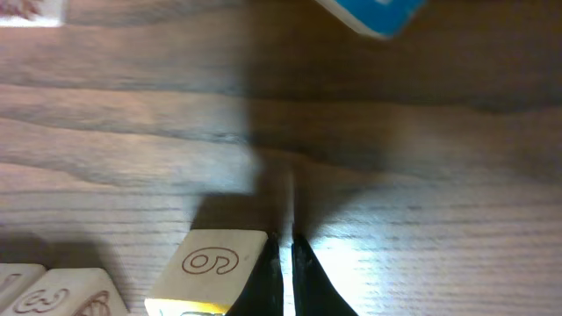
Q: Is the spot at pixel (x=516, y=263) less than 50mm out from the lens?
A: Nope.
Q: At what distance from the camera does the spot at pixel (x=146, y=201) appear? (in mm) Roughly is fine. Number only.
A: 102
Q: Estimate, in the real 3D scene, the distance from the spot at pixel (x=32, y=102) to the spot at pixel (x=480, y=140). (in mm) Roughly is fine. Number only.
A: 137
